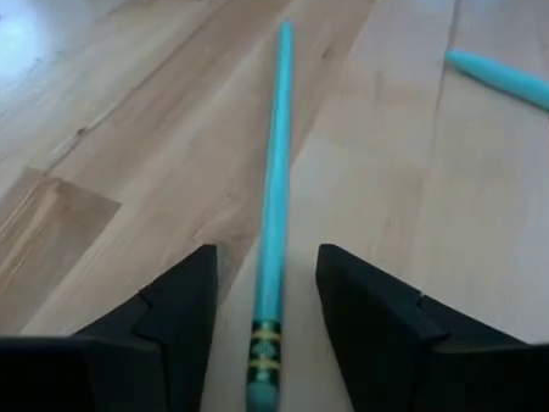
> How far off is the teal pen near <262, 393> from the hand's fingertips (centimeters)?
3.3 cm.
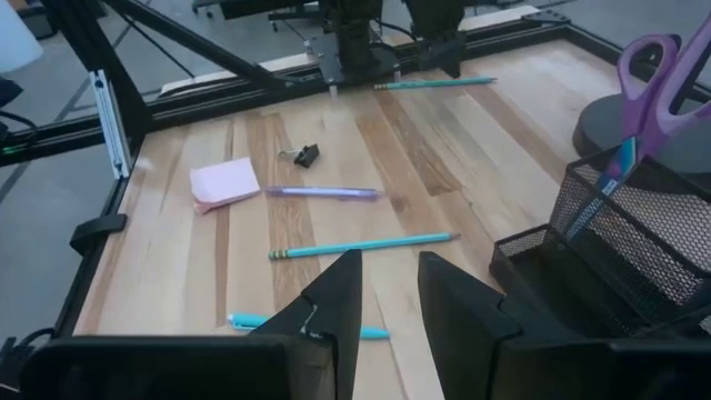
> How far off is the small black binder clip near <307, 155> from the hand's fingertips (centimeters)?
35.7 cm.
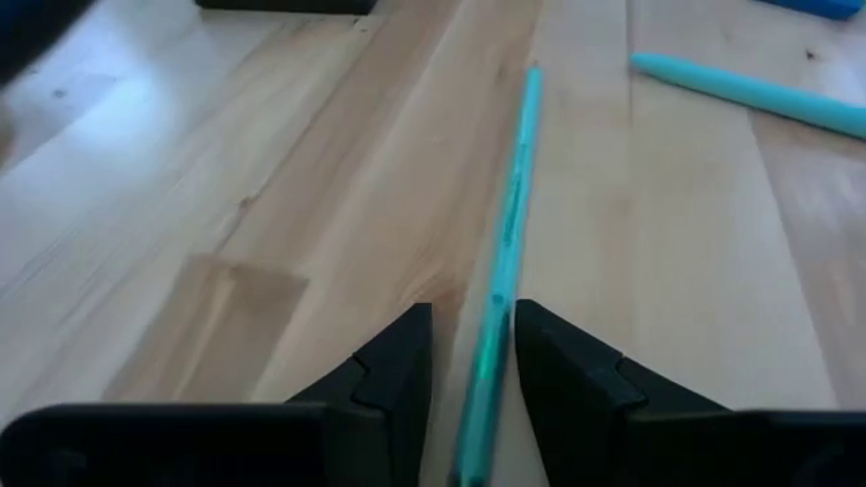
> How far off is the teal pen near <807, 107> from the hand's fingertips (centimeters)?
13.9 cm.
